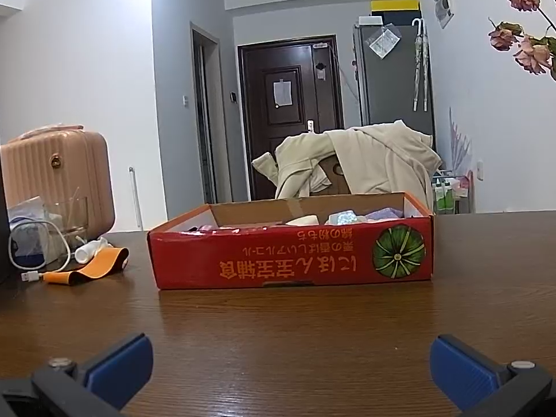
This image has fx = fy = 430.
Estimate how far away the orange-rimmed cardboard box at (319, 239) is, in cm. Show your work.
True size ≈ 32.1 cm
Edge pixels: (149, 246), (433, 236)
Apparent size = √((433 - 149)² + (246 - 236)²) = 284 px
Depth = focal length × true size / apparent size = 430 × 32.1 / 284 = 48.6 cm
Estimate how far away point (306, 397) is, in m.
0.261
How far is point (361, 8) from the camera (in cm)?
441.5
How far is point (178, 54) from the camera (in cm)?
321.2
